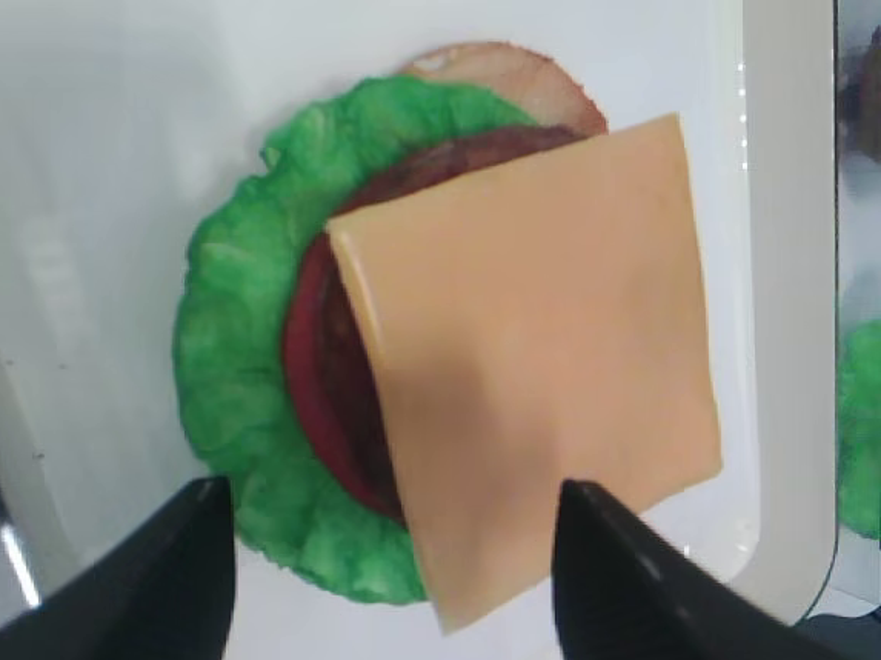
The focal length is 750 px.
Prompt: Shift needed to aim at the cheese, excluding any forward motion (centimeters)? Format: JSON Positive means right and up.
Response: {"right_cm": 2.7, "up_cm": 1.1}

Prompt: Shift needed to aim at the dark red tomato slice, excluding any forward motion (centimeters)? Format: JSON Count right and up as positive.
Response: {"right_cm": -1.7, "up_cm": 1.2}

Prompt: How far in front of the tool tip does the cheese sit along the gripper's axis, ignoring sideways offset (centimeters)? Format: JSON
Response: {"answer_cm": 3.7}

